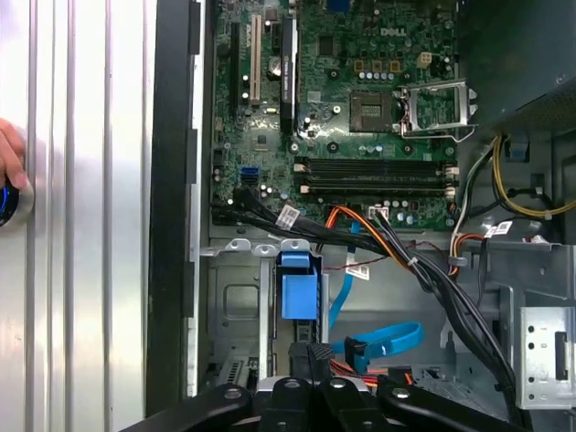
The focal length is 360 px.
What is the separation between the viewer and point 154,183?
0.660 feet

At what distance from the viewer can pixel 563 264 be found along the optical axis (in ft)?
0.743

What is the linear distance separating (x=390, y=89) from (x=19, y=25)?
39.8 centimetres

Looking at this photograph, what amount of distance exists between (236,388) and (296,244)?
0.381 feet

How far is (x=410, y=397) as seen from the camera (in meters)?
0.106

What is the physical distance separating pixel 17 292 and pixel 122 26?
301mm

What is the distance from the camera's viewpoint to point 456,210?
36.2 cm

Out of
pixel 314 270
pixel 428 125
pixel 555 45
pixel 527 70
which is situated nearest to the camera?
pixel 314 270

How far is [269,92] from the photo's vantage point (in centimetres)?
36.5

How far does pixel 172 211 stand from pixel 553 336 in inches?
9.30

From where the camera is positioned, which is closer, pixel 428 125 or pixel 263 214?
pixel 263 214

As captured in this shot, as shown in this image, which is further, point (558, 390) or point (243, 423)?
point (558, 390)

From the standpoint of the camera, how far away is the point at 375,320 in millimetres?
376

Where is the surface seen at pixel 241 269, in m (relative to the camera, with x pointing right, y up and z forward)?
(-0.047, -0.055, 0.371)

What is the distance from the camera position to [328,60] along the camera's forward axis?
0.370 metres

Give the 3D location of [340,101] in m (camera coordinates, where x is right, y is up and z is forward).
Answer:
(0.053, 0.115, 0.367)

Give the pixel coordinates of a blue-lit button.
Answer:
(2, 205)

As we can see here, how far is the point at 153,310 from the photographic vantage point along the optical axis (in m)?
0.198
